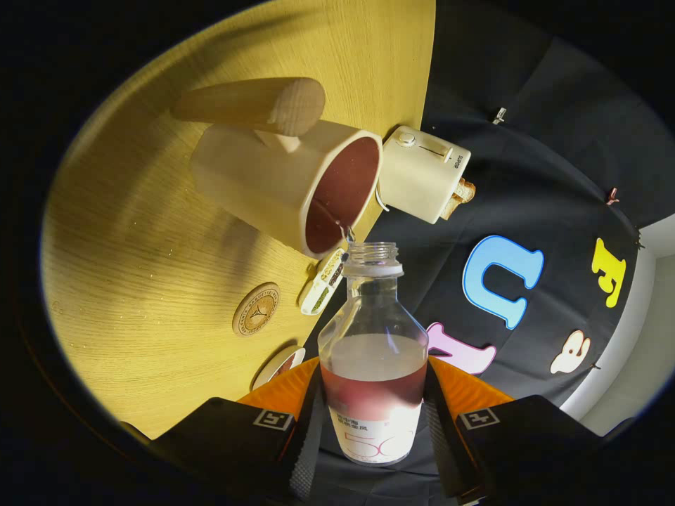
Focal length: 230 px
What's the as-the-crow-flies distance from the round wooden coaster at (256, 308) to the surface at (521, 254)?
33 inches
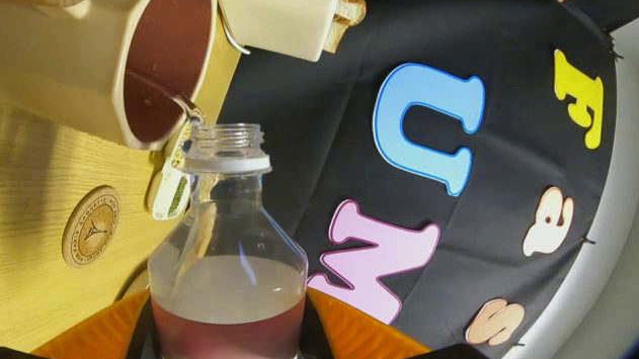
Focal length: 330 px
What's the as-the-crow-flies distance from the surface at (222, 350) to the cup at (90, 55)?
4 inches
